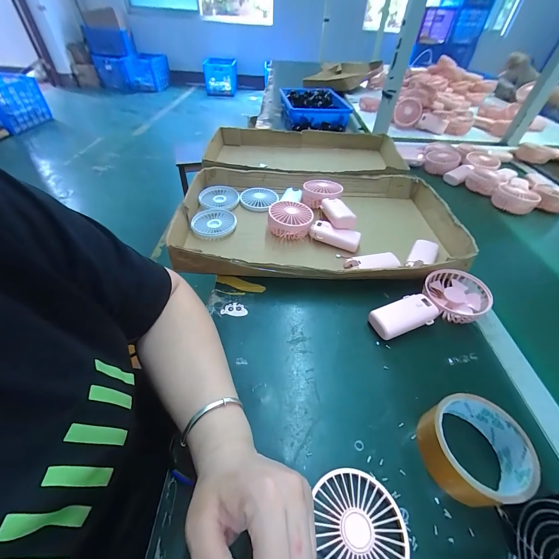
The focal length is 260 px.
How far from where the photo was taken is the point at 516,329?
2.077ft

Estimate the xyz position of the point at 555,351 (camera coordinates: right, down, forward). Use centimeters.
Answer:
(59.6, 15.6, 57.0)

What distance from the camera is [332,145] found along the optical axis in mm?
845

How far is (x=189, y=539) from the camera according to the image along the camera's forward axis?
0.528 feet

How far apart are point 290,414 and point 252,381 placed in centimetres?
6.0

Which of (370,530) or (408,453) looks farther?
(408,453)

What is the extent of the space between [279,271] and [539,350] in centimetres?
63.0

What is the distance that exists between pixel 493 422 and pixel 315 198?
1.490ft

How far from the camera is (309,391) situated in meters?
0.33

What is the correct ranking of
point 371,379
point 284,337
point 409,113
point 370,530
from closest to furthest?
point 370,530 → point 371,379 → point 284,337 → point 409,113

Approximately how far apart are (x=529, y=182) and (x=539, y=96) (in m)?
0.29

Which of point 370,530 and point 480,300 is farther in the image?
point 480,300

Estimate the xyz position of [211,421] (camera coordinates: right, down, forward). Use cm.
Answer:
(-6.3, 13.0, 24.3)

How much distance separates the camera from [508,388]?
32.9 centimetres

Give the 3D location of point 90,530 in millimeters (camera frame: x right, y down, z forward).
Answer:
(-137, 182, 191)

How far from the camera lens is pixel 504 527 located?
239 mm

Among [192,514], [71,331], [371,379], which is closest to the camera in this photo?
[192,514]

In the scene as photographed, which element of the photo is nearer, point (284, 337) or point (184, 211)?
point (284, 337)

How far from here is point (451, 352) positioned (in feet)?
1.20

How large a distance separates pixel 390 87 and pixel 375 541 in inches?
38.57

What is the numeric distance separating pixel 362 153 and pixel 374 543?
2.903 ft

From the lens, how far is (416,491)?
259mm

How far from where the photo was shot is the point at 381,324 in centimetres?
37.0
